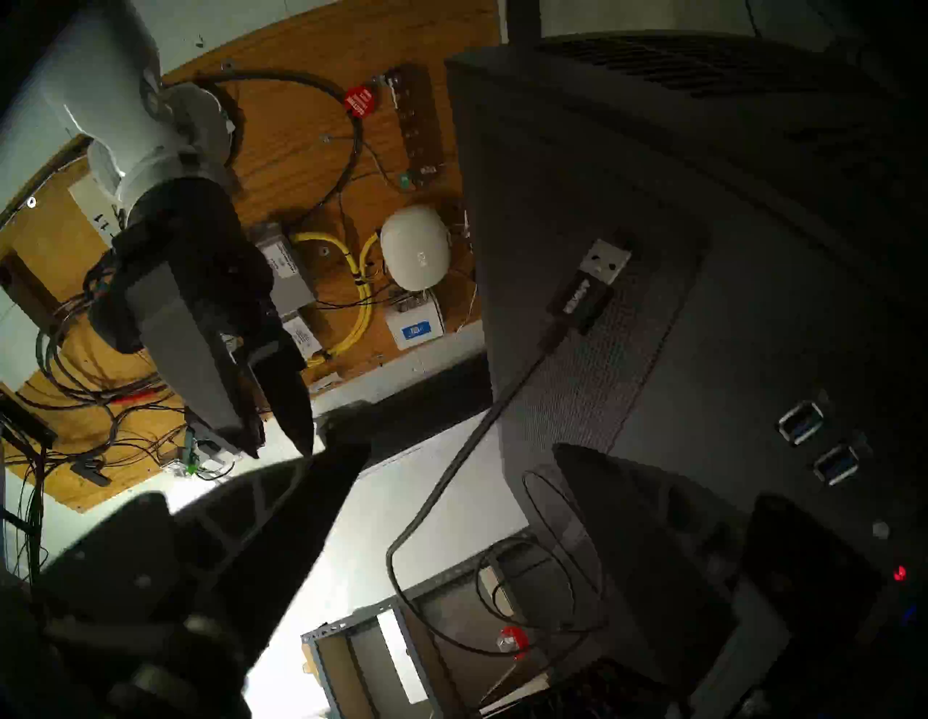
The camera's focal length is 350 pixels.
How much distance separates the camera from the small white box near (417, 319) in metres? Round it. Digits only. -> 1.37
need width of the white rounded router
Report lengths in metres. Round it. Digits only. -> 0.22
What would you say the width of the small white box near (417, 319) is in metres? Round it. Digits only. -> 0.21
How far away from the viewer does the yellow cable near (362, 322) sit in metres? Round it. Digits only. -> 1.33
